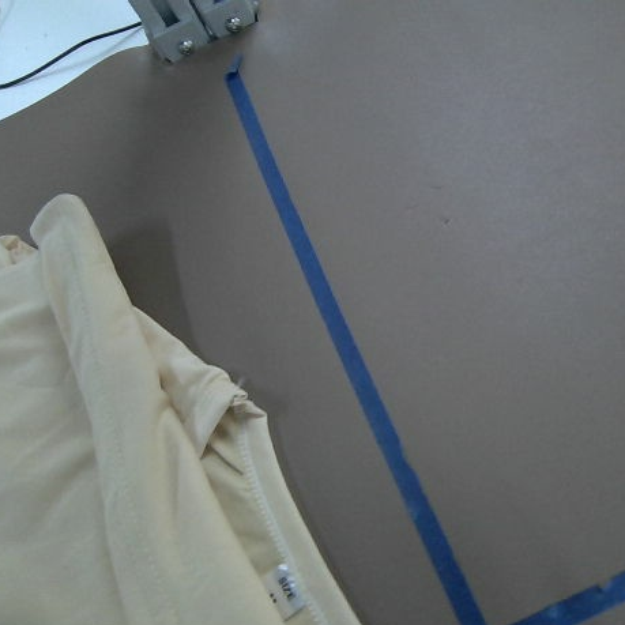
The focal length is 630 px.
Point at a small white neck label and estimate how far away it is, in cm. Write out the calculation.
Location: (281, 584)
Edges: (273, 569), (295, 613)
Size in the image = √((295 - 273)² + (613 - 569)²) = 49 px
Actual size ≈ 2.1 cm
Depth = focal length · actual size / size in the image = 630 · 2.1 / 49 = 27.0 cm
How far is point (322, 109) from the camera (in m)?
0.367
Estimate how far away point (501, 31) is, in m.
0.364
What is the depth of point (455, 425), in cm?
28.5
